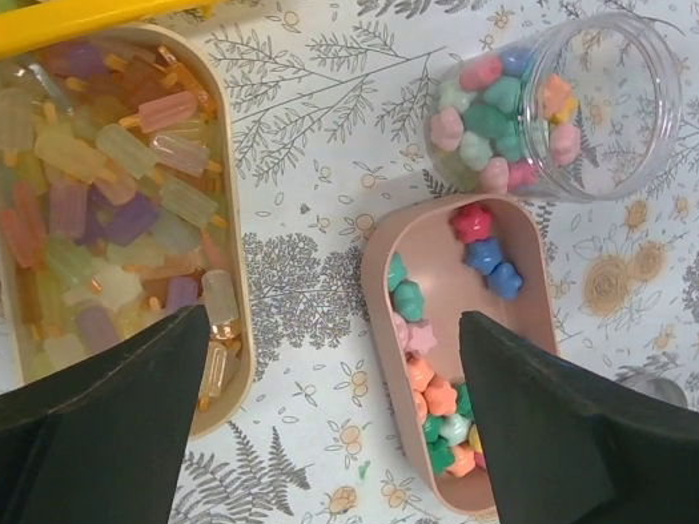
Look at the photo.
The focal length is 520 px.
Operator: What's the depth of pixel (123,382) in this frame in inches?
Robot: roughly 4 inches
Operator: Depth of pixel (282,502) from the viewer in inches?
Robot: roughly 12 inches
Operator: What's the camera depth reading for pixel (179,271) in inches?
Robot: roughly 10 inches
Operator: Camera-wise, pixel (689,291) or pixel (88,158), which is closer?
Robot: pixel (88,158)
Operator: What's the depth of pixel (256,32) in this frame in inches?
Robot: roughly 11 inches
